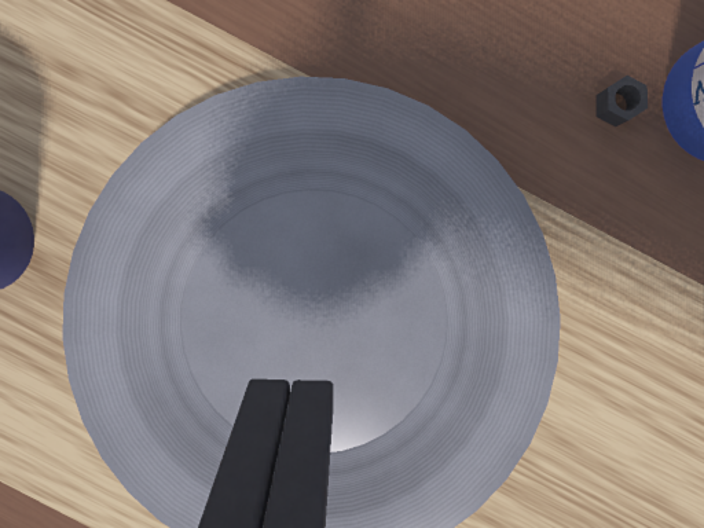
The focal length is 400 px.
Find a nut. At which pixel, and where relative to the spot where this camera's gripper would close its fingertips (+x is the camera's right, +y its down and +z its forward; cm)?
(629, 94), offset (13.5, -11.2, 4.4)

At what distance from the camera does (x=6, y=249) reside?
157 millimetres

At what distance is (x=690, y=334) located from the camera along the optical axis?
17.3cm

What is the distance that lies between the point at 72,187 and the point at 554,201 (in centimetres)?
21.0

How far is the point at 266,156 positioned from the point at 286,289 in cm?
5.6

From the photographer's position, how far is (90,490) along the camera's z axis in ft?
0.57

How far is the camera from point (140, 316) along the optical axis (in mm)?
163

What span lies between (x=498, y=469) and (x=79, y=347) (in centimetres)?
17.5

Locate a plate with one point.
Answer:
(318, 286)

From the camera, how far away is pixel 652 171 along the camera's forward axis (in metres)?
0.17

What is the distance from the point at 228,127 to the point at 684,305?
0.21 m

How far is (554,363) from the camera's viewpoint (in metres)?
0.16

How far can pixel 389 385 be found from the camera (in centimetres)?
17.0

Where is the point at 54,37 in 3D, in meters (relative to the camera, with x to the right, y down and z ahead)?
(-0.128, -0.097, 0.171)

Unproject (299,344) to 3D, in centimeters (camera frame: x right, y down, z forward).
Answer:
(-2.3, 3.4, 16.9)

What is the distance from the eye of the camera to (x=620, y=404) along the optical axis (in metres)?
0.17
